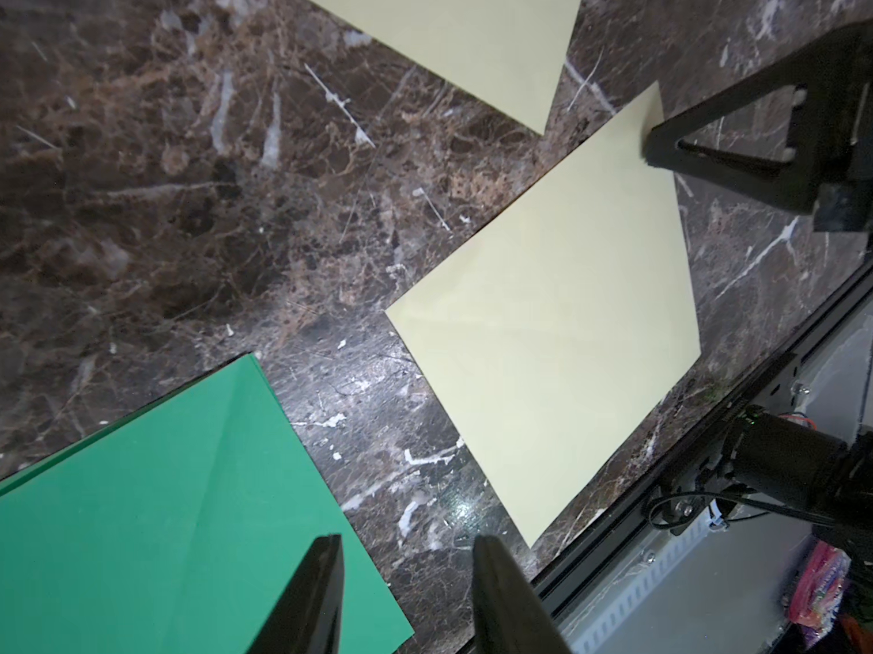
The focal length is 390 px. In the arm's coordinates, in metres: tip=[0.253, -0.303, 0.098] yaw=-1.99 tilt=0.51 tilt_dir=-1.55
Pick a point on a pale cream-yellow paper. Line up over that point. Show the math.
Pale cream-yellow paper: at (547, 329)
Where the gripper would land: (316, 409)
Offset right in the picture ~ 0.134 m
Offset up in the picture ~ 0.018 m
Picture right, in the arm's axes = (cos(yaw), sin(yaw)) = (cos(-1.99), sin(-1.99)) = (-0.407, -0.913)
Picture up, in the arm's axes = (-sin(yaw), cos(yaw)) = (0.913, -0.407)
Move = offset right * picture right + offset up * picture up = 0.134 * (-0.407, -0.913) + 0.018 * (0.913, -0.407) = (-0.038, -0.130) m
Target = tip + move = (0.253, -0.303) + (-0.038, -0.130) = (0.215, -0.433) m
Distance to move = sqrt((-0.038)**2 + (-0.130)**2) = 0.135 m
Already lined up (within 0.02 m)? 0.135 >= 0.02, so no
